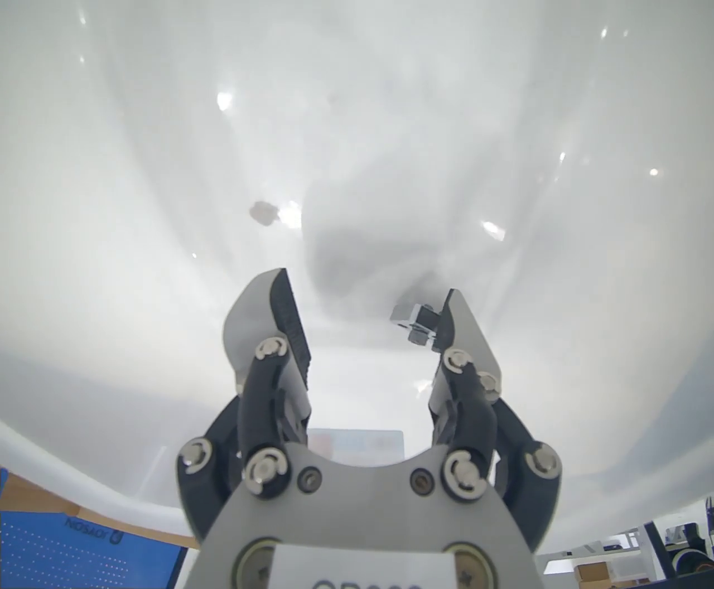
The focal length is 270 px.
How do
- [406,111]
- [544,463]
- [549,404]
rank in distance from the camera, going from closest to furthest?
[544,463]
[406,111]
[549,404]

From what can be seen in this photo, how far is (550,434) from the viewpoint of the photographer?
0.788 feet

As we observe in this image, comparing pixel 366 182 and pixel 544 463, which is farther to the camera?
pixel 366 182

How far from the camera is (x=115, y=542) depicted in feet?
4.423

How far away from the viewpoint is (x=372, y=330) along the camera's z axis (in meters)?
0.161

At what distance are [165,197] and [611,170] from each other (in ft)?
0.619

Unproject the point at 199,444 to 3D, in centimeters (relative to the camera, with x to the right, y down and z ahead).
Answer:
(-4.4, 4.3, 7.4)

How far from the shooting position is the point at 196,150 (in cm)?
10.4

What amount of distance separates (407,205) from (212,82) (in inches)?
3.37

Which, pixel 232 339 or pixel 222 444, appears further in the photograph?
pixel 232 339

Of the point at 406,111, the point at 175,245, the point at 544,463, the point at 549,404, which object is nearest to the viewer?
the point at 544,463

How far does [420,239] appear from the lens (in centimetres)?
12.4

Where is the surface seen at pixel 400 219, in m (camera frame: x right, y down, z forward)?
(0.021, -0.034, 0.119)

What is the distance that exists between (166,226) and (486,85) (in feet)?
0.479

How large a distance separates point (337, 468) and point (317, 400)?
160 mm

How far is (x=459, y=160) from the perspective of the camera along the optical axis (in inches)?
4.02

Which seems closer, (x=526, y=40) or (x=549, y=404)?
(x=526, y=40)

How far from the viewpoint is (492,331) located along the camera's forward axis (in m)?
0.157

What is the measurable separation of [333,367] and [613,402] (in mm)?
236

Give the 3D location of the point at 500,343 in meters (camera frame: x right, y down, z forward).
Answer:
(0.091, 0.030, 0.164)

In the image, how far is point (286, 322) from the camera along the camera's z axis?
107mm

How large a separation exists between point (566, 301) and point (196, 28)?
0.200 metres

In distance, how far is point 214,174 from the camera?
11.0cm
